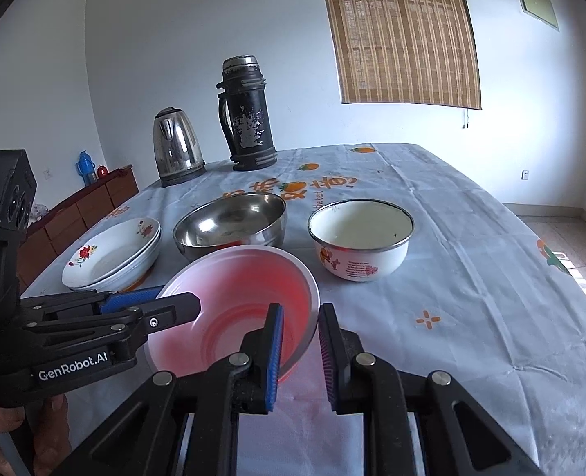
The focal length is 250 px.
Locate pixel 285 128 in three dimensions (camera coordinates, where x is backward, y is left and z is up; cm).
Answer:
(-182.8, 6.0, 84.9)

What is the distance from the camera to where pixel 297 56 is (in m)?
1.509

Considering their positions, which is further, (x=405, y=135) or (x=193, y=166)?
(x=405, y=135)

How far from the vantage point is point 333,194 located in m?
0.433

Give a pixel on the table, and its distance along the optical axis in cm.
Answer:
(479, 283), 19.7 cm

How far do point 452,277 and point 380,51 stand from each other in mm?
1924

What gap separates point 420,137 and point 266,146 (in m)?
1.557

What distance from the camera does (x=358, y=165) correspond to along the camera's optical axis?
57.5cm

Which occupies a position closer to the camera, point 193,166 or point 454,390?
point 454,390

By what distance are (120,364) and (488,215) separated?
44.1cm

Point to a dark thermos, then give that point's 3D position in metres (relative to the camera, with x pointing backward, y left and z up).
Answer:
[248, 112], at (-0.596, 0.117, 0.331)

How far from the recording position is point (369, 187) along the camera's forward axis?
44.0cm

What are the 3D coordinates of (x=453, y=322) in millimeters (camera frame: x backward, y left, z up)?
(-170, -134, -69)

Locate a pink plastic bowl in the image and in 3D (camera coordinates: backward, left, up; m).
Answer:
[234, 304], at (-0.182, 0.044, -0.050)

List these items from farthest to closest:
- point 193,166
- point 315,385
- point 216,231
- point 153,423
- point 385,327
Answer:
point 193,166
point 216,231
point 385,327
point 315,385
point 153,423

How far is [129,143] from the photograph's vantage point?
2060 mm

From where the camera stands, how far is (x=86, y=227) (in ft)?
5.404

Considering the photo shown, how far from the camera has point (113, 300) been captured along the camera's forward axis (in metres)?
0.133

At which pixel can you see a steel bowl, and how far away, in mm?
(230, 226), 307 mm

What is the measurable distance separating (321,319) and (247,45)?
208.0cm

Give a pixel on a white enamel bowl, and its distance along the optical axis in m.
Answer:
[361,238], 0.286 m

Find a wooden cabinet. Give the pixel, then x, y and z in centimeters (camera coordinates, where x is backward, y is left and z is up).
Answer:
(91,210), at (-170.2, 180.0, 26.5)

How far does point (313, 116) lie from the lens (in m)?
1.747
